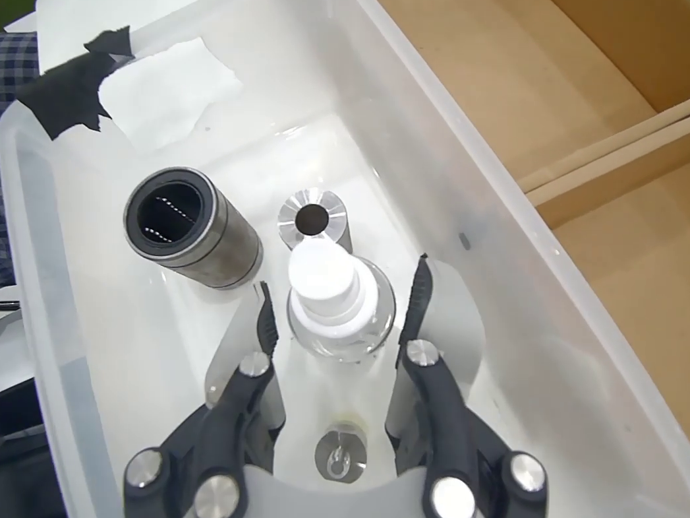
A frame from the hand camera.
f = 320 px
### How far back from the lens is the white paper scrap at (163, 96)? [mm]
175 mm

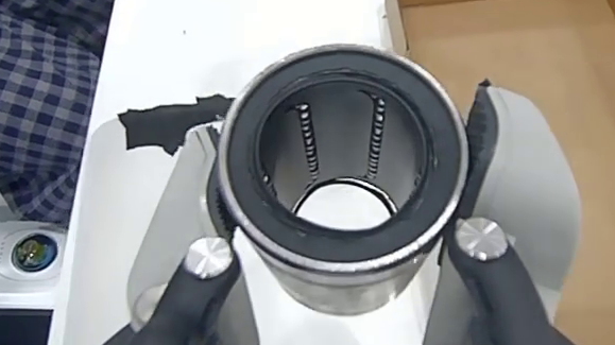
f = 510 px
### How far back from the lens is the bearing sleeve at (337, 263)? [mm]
97 mm

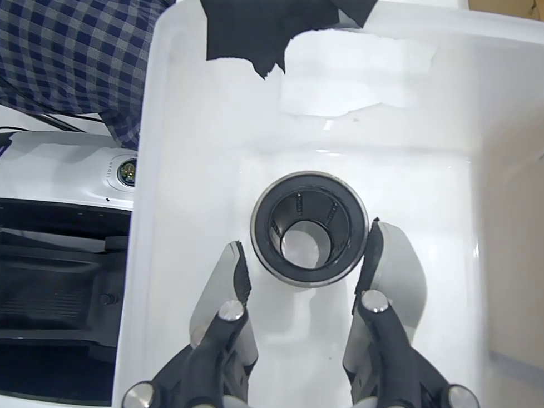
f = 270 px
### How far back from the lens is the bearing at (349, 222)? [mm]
114 mm

